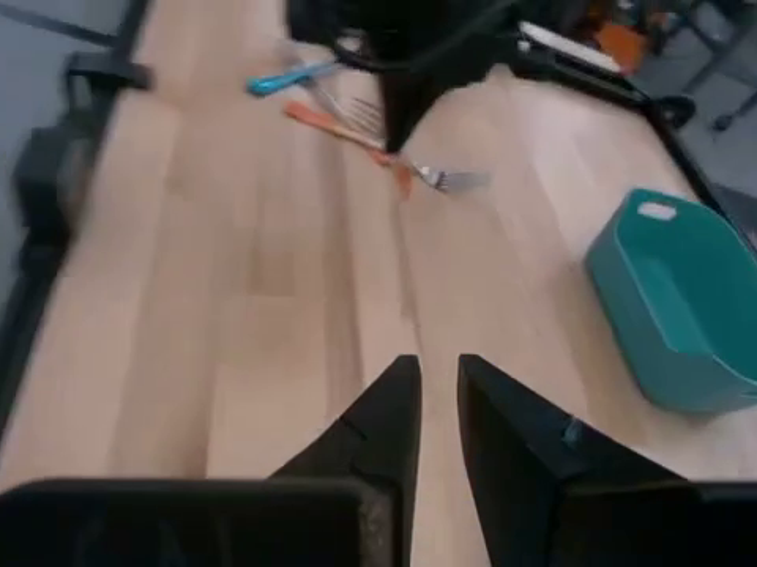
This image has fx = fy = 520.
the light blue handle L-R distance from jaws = left: 5.0in
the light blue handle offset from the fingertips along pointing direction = 16.4in
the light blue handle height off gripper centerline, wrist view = up: 2.5in
